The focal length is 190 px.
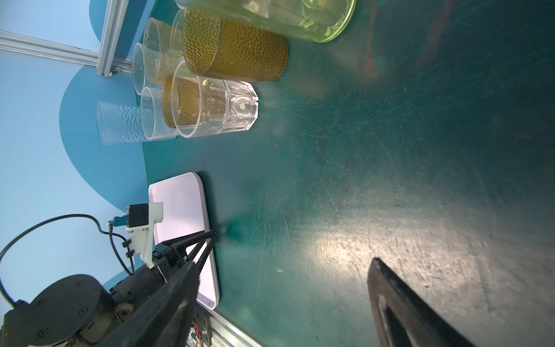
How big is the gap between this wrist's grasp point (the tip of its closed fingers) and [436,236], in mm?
136

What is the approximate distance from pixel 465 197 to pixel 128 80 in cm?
96.3

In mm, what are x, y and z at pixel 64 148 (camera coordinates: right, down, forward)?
(-661, -30, 602)

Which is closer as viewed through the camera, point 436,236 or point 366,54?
point 436,236

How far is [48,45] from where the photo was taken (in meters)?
0.588

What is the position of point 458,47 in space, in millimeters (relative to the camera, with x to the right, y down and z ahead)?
(124, -72, 134)

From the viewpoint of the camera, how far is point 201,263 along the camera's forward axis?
1.054 feet

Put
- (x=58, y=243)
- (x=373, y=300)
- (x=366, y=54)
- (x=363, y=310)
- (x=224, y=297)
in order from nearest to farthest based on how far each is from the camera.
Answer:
(x=373, y=300) < (x=366, y=54) < (x=363, y=310) < (x=224, y=297) < (x=58, y=243)

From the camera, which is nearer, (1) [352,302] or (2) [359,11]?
(2) [359,11]

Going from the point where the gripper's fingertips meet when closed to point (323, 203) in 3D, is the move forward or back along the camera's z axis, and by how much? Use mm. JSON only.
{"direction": "forward", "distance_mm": 121}

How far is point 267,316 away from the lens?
0.298 meters

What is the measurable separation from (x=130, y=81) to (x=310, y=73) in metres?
0.810

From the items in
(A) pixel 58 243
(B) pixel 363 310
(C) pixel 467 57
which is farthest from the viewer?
(A) pixel 58 243

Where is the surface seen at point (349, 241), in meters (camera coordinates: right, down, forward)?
(0.072, 0.077, 0.198)

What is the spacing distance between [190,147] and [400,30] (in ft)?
1.350

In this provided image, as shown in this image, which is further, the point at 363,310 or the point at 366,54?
the point at 363,310

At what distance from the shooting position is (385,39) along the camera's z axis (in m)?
0.163

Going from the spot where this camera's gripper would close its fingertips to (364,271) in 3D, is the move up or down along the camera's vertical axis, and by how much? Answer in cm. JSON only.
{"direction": "down", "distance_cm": 5.1}

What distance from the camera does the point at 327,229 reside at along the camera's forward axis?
0.704 ft

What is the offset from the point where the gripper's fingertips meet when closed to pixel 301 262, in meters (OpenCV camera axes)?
(0.031, 0.069, 0.149)

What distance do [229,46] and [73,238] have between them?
2.579ft

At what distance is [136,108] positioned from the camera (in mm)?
424

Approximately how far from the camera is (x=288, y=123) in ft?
0.792

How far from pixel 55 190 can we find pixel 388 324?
0.868m

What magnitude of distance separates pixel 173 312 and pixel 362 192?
0.165 metres

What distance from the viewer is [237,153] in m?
0.318

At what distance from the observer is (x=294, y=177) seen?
23.9 centimetres
